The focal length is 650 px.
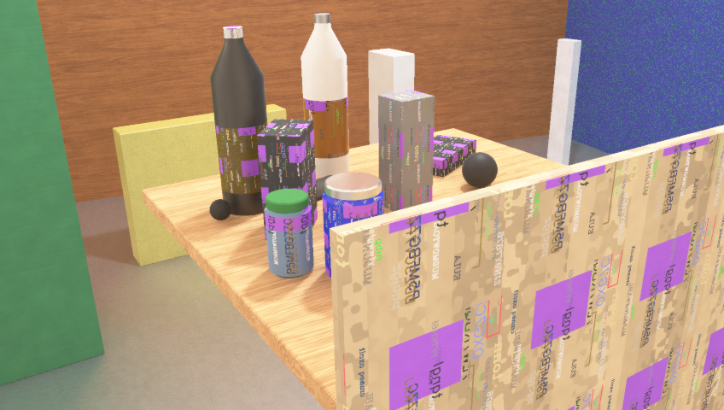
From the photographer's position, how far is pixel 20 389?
2.106 metres

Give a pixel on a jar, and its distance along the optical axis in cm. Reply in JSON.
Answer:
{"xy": [289, 233], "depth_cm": 87.4}

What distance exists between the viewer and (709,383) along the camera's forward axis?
1034 mm

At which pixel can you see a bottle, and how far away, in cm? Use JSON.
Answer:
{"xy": [326, 97], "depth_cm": 123.8}

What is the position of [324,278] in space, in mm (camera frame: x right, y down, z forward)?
(-53, 102, 905)

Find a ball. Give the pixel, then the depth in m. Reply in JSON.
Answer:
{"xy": [479, 170], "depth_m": 1.190}

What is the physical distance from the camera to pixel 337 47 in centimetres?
122.7

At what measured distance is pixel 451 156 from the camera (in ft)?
4.265

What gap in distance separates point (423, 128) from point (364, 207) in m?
0.289

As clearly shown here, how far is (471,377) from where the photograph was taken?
70.4 centimetres

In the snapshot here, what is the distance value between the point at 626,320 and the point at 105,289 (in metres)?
2.355

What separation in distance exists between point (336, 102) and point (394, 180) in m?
0.237

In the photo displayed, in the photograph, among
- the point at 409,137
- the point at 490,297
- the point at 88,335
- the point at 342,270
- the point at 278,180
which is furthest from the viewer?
the point at 88,335

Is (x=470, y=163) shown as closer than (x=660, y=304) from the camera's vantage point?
No

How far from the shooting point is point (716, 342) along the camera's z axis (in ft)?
3.288

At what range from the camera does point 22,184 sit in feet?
6.459

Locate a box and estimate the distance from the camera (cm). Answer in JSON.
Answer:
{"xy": [405, 148], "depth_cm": 106.8}

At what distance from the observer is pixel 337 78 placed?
4.045 ft

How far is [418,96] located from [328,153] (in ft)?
0.899

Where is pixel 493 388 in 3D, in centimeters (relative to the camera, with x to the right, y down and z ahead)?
(14.9, 20.6, 73.1)

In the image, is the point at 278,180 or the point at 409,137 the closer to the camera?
the point at 278,180
